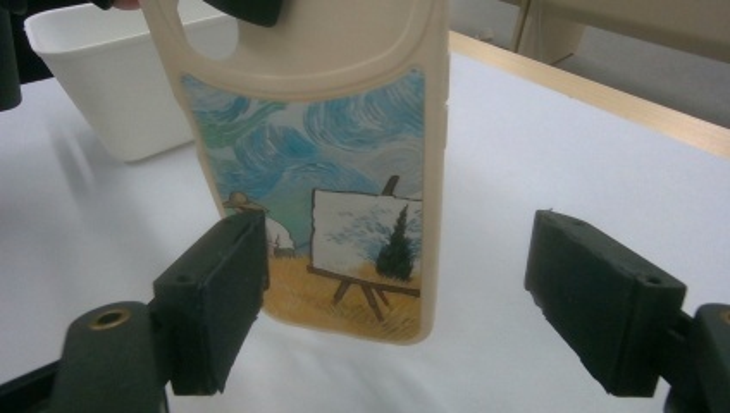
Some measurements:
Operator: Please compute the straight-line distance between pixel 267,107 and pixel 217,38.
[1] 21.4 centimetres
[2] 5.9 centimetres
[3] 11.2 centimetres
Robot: 1
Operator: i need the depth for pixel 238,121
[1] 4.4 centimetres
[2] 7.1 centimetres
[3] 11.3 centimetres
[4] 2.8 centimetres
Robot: 3
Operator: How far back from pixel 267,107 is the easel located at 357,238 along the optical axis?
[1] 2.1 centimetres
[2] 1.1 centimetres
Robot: 1
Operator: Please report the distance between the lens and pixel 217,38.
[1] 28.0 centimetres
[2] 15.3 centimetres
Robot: 1
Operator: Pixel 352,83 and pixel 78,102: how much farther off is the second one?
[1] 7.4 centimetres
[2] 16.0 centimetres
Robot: 2
